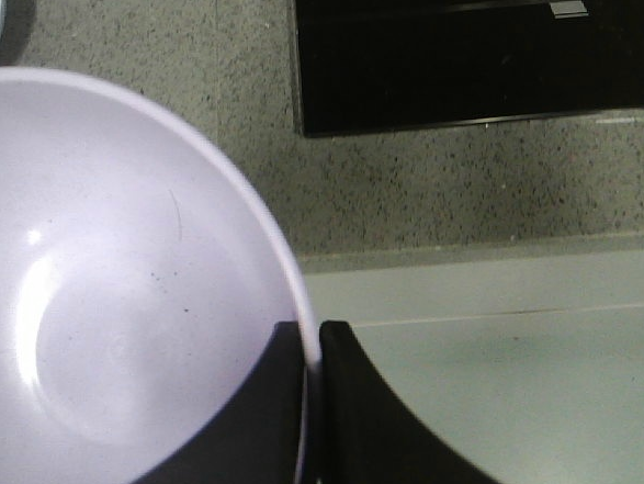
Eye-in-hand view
- Could you work out the distance between the spot at (443, 149) and the spot at (563, 83)? (in cm)
- about 9.2 cm
- More than 20 cm between the camera and the spot at (563, 83)?
- yes
- Where along the depth axis is the spot at (179, 79), counting from the camera? (in cm)
- about 38.8 cm
- Does the spot at (78, 80) lie farther from the camera than the spot at (478, 133)?
- no
- From this vantage point, how far off is the spot at (158, 37)? (in cm)
- about 40.0 cm
- Is distance camera to the spot at (438, 128) smaller than 82 cm?
- yes
- What is the distance between the camera and the spot at (443, 149)? (in cm)
- about 36.2 cm
- From the spot at (158, 37), how far is the spot at (78, 80)? (in cm)
- about 30.7 cm
